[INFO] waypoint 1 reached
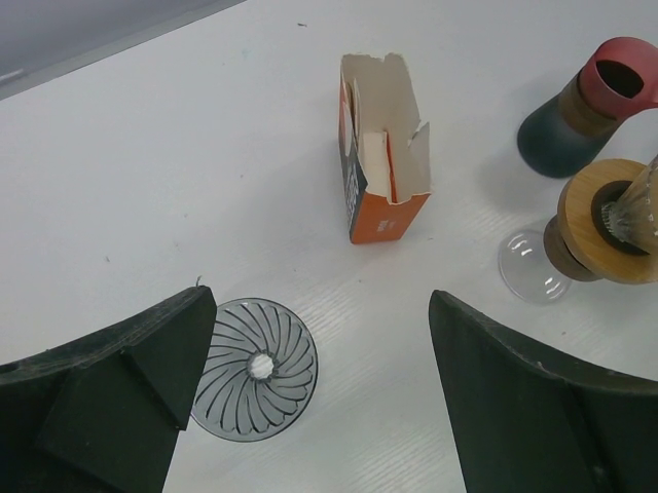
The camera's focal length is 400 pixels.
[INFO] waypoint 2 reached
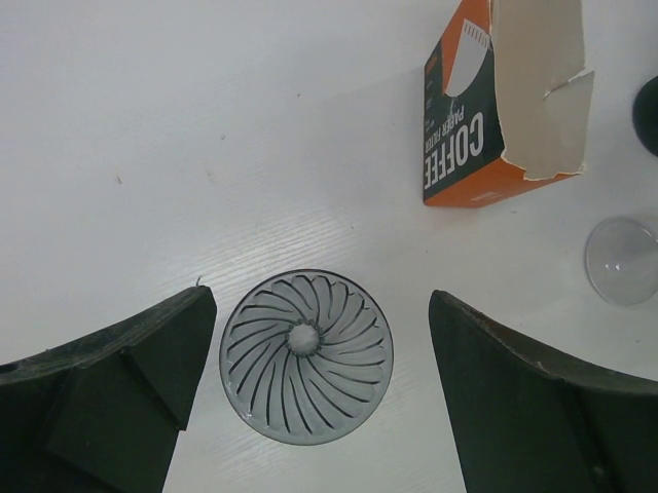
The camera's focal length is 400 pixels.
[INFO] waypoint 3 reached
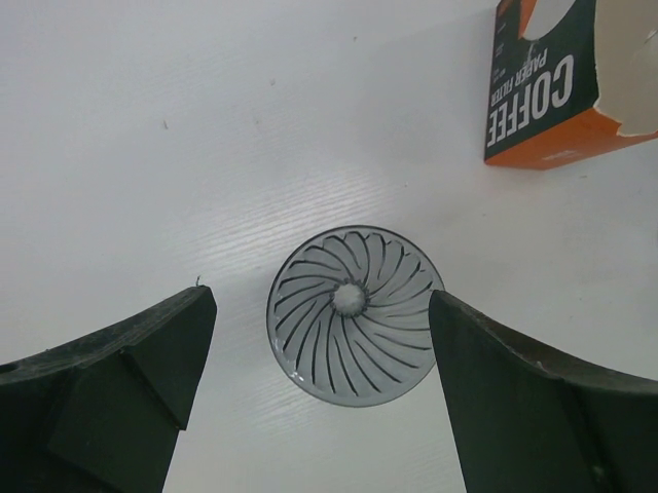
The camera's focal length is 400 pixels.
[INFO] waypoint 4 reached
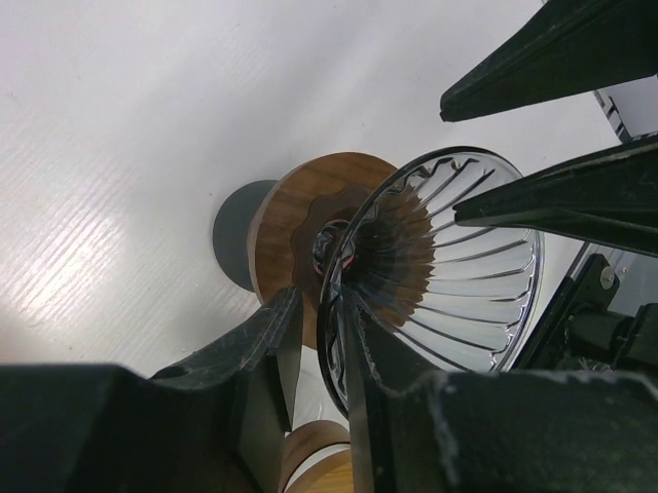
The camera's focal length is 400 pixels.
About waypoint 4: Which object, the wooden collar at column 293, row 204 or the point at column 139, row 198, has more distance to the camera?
The point at column 139, row 198 sits farther back.
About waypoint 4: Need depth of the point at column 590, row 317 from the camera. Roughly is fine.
I'd estimate 47 centimetres.
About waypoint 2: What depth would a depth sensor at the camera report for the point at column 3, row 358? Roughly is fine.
31 centimetres from the camera.
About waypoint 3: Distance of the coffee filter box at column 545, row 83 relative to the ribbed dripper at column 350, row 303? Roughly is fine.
20 centimetres or so.
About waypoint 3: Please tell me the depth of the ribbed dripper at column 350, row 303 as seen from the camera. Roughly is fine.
It's roughly 31 centimetres from the lens.
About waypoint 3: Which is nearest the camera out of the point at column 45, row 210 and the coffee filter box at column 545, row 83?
The coffee filter box at column 545, row 83 is the nearer one.
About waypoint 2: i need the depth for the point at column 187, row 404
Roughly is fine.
Its depth is about 12 centimetres.
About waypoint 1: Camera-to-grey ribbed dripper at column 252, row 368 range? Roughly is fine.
About 38 centimetres from the camera.
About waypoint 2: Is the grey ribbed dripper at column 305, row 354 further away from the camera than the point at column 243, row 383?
yes
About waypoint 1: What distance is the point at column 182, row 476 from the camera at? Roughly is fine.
Around 37 centimetres.
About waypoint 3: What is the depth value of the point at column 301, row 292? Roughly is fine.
The camera is 26 centimetres from the point at column 301, row 292.
